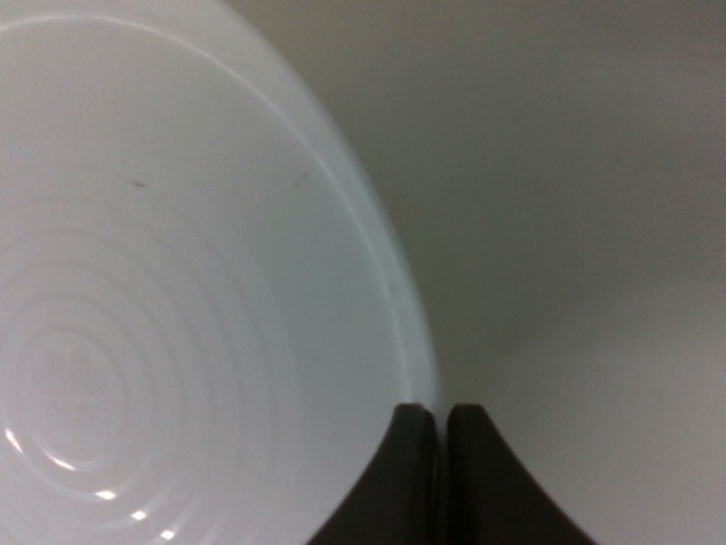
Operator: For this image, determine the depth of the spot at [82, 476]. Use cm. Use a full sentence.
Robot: The spot at [82, 476] appears at a camera distance of 14.0 centimetres.
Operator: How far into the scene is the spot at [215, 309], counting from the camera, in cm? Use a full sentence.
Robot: The distance between the lens and the spot at [215, 309] is 12.9 centimetres.
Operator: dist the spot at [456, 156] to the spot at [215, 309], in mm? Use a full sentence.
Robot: The estimated distance from the spot at [215, 309] to the spot at [456, 156] is 54 millimetres.
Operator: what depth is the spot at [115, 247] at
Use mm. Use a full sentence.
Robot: From where the picture was taken, the spot at [115, 247] is about 132 millimetres away.
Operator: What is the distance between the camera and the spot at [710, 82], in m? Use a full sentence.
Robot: The estimated depth of the spot at [710, 82] from the camera is 0.116 metres.
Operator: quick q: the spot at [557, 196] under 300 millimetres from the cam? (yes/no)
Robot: Yes.
